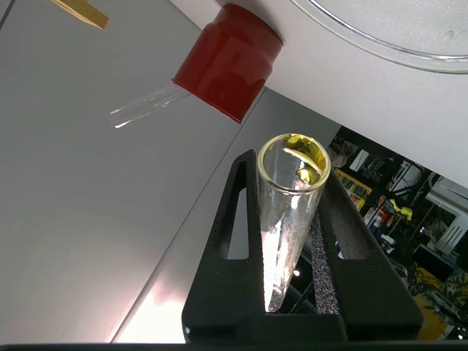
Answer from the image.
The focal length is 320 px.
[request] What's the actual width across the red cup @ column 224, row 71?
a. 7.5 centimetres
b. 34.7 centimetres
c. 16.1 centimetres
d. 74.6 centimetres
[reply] a. 7.5 centimetres
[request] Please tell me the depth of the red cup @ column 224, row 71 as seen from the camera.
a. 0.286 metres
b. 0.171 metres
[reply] a. 0.286 metres
